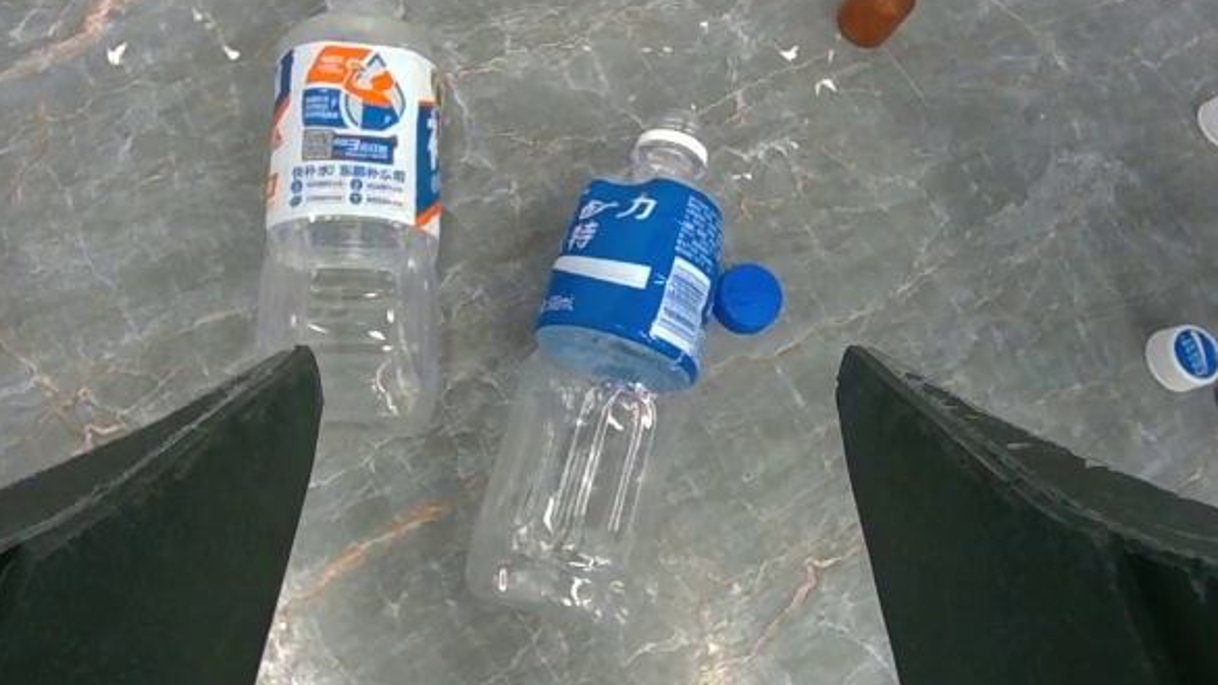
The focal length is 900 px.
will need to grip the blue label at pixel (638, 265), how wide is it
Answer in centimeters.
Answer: 6.0 cm
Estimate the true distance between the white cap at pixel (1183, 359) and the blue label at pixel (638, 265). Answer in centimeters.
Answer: 28.3 cm
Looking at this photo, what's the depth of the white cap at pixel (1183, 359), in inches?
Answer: 16.7 in
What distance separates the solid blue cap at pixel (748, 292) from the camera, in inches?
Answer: 15.5 in
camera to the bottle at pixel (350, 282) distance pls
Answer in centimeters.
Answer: 31.0 cm
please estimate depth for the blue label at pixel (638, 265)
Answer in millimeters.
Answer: 333 mm
